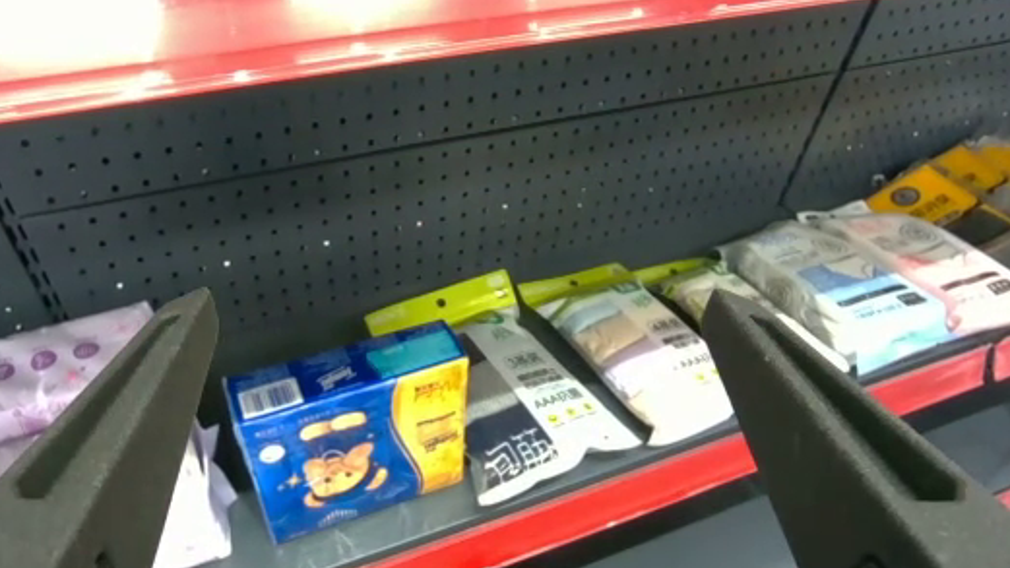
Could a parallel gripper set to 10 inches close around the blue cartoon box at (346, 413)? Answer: yes
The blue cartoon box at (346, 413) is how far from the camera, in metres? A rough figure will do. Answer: It's roughly 0.42 metres from the lens.
